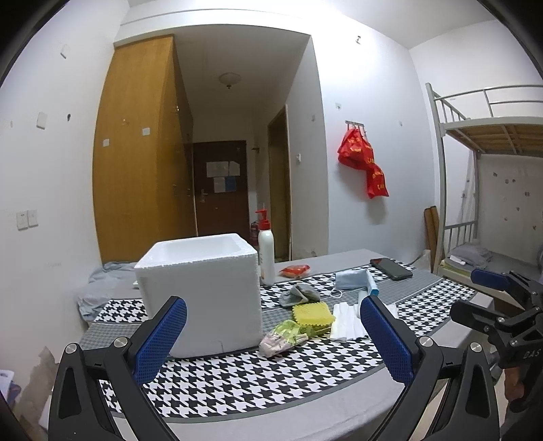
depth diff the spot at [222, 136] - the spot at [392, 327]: 356 cm.
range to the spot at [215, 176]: 376 cm.
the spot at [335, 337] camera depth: 31 cm.
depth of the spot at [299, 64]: 160 cm.
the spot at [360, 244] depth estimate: 171 cm.
